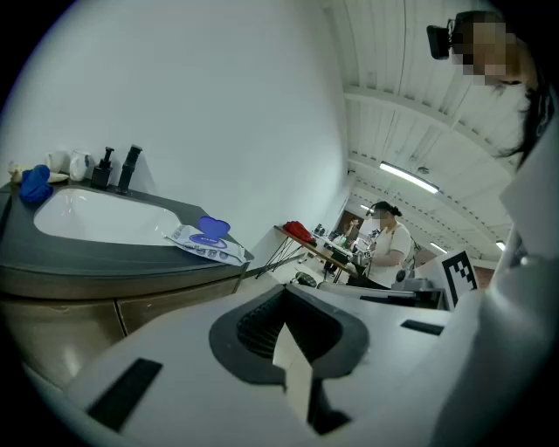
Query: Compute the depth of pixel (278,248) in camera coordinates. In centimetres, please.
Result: 188.2
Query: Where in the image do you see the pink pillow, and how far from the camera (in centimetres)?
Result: not in view
